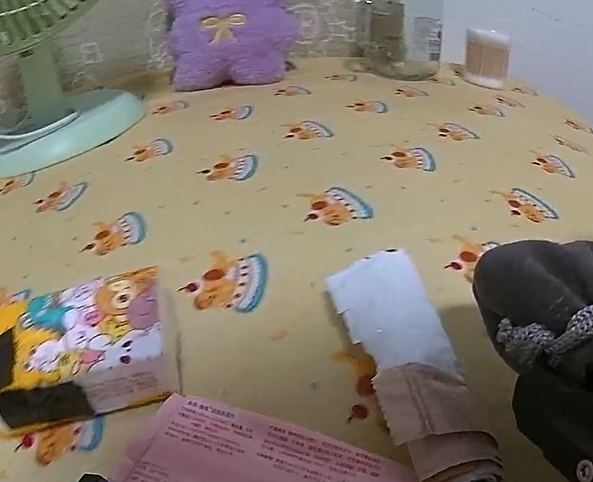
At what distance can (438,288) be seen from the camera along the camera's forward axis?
0.601 ft

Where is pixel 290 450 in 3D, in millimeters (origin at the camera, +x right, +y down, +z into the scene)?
(-1, 56, 110)

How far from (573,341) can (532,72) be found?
2.267ft

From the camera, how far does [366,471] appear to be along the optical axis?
0.345ft

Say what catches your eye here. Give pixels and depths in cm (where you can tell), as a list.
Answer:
- purple plush toy (230, 6): 41.9 cm
- glass jar (406, 21)
- cotton-swab tub (489, 57): 47.7 cm
- cartoon tissue pack (104, 344): 12.9 cm

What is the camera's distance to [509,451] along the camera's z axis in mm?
119

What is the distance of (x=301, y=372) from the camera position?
0.148m

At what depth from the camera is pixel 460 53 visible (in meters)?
0.590

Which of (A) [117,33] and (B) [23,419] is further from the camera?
(A) [117,33]

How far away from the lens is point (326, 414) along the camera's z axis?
0.133 meters

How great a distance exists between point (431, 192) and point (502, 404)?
14.5 centimetres

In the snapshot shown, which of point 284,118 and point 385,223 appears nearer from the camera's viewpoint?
point 385,223

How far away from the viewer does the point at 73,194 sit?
27.8cm

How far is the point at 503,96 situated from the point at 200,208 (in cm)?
39.7

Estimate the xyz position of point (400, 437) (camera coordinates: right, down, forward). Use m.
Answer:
(0.029, 0.053, 0.110)

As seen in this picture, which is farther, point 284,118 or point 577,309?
point 284,118

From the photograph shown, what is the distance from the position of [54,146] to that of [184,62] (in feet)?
0.581

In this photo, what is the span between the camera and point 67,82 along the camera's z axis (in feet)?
1.693
